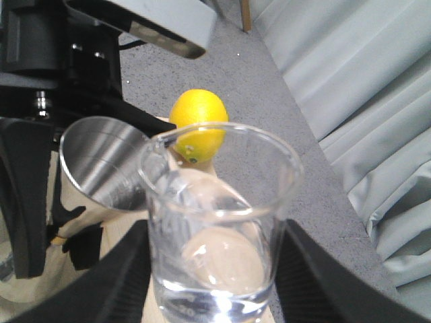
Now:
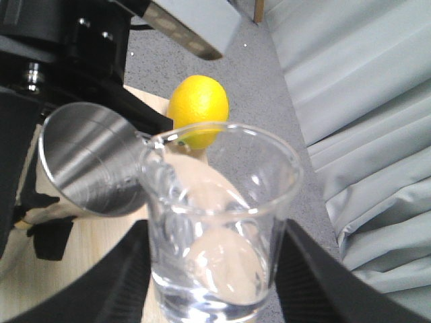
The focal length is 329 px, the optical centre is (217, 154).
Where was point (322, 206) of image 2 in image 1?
[345, 198]
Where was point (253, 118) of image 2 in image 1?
[257, 122]
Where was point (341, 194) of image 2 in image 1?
[361, 182]
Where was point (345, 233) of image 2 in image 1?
[373, 221]
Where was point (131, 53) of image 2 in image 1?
[127, 81]
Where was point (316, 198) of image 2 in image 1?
[337, 191]
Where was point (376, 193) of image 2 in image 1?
[396, 175]
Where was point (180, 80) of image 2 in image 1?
[178, 97]
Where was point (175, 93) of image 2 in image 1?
[173, 110]
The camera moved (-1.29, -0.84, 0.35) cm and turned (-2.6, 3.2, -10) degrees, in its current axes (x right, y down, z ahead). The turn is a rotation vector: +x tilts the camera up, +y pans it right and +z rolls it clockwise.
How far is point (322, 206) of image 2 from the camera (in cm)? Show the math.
Same point in image 1: (345, 198)
Lens distortion: small
Without the rotation = (345, 198) rotated by (2.6, -3.2, 10) degrees = (316, 202)
Parallax in x = 316 - 322 = -6 px, too small to triangulate
Depth by eye ~ 61.8 cm
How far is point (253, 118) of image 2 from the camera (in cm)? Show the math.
Same point in image 1: (257, 122)
Lens distortion: small
Without the rotation = (257, 122) rotated by (2.6, -3.2, 10) degrees = (245, 113)
Parallax in x = 245 - 253 = -8 px, too small to triangulate
Depth by eye ~ 56.7 cm
